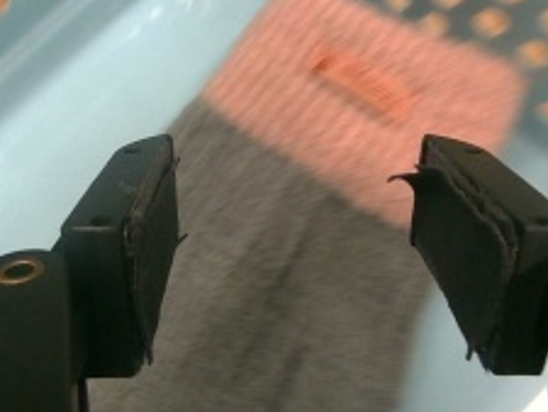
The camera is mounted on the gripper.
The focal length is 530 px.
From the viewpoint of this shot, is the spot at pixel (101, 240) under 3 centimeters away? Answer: No.
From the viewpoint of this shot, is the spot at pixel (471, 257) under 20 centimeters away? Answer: Yes.
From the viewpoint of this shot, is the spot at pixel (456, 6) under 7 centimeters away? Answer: No.
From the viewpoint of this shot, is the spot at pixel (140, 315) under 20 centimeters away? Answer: Yes.
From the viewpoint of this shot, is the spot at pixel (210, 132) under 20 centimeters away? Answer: Yes.
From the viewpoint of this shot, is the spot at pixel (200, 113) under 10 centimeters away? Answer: No.
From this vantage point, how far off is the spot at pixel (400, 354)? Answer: About 15 centimeters.
